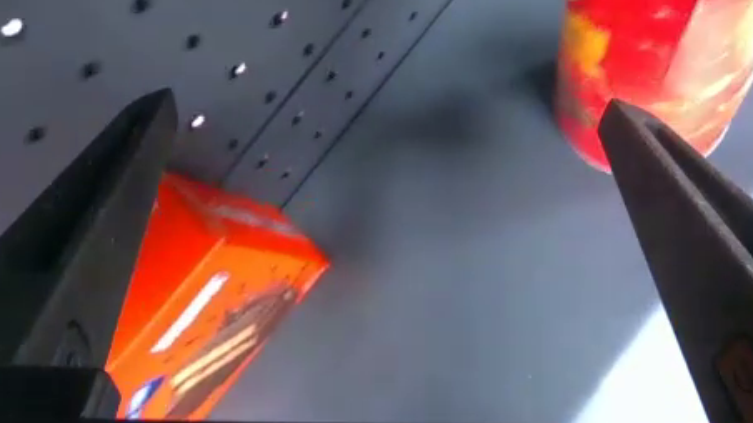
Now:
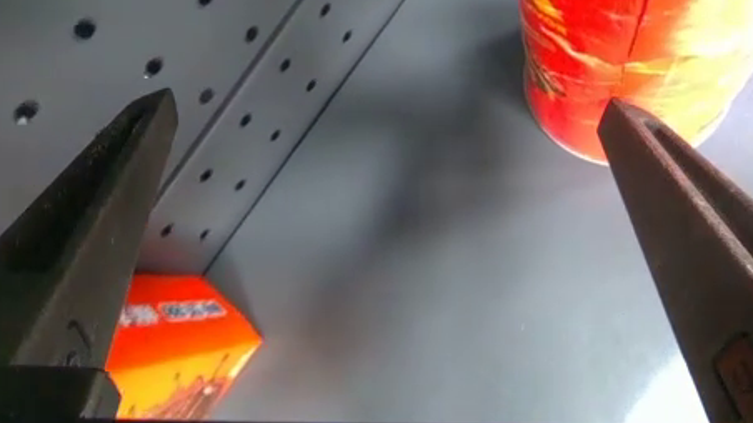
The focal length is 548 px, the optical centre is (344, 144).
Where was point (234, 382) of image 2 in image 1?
[305, 294]
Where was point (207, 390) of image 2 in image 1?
[287, 295]
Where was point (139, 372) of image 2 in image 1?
[254, 254]
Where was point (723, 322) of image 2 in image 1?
on the gripper
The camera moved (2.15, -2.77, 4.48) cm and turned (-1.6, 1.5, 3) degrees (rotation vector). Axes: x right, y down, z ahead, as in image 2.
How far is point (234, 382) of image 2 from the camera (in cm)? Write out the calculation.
In image 1: (305, 294)
Lens distortion: small
With the camera's turn undone = (305, 294) rotated by (1.6, -1.5, -3) degrees = (298, 280)
Shift in y = 280 − 382 = -102 px
Pixels from centre = 280 − 144 = 136 px
Depth = (focal length × move down − pixels from centre × move ahead) / shift = (548 × (-2.77) − 136 × 4.48) / (-102) = (-1517.96 − 609.28) / (-102) = -2127.24 / (-102) = 20.9 cm
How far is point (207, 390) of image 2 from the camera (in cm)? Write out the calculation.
In image 1: (287, 295)
Lens distortion: small
With the camera's turn undone = (287, 295) rotated by (1.6, -1.5, -3) degrees = (280, 282)
Shift in y = 282 − 390 = -108 px
Pixels from centre = 282 − 144 = 138 px
Depth = (focal length × move down − pixels from centre × move ahead) / shift = (548 × (-2.77) − 138 × 4.48) / (-108) = (-1517.96 − 618.24) / (-108) = -2136.2 / (-108) = 19.8 cm
